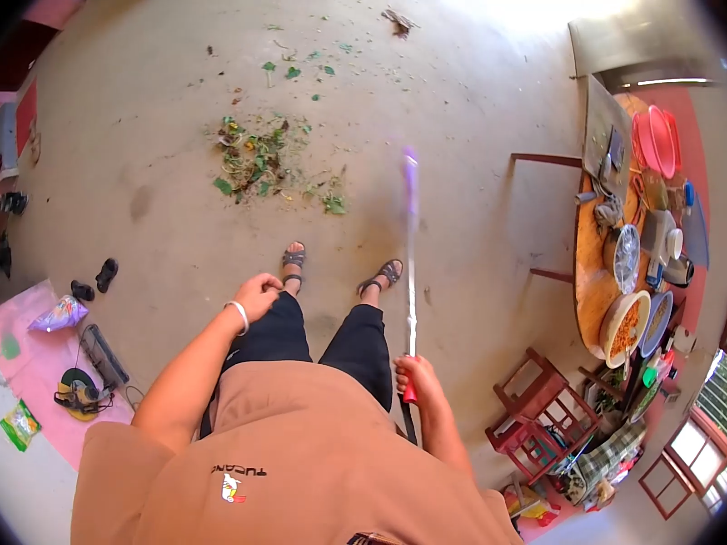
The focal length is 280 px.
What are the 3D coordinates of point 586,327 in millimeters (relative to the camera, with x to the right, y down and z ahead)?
(779, 186, 729)

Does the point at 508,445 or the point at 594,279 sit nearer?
the point at 594,279

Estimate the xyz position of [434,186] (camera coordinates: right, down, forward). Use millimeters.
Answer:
(319, -384, 1182)

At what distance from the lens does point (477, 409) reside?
1.553 m

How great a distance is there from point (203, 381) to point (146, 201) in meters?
1.221

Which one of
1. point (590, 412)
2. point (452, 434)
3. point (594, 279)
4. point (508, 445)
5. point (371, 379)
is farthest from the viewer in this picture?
point (508, 445)

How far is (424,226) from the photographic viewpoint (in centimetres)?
121.9

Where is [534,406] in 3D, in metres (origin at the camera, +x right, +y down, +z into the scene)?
(1.042, 0.799, 1.306)

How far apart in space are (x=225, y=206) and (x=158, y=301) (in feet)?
2.174

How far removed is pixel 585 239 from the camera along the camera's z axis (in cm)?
62.9

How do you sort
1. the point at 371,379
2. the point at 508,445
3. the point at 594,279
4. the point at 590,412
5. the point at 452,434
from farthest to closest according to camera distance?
the point at 508,445, the point at 590,412, the point at 594,279, the point at 371,379, the point at 452,434

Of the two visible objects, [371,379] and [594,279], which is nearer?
[371,379]

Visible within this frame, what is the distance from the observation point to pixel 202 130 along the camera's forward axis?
3.204ft

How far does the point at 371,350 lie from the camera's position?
685 millimetres

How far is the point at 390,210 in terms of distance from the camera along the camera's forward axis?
118.4 cm

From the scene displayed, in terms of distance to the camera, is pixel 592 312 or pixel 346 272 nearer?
pixel 592 312

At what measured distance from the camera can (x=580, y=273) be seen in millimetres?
670

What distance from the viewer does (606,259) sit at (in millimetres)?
633

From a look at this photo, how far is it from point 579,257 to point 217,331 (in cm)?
92.2

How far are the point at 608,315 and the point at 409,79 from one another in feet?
4.108

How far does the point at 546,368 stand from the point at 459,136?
1.342 metres

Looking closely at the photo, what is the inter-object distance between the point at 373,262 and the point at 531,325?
105.6cm

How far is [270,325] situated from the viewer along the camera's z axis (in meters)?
0.700
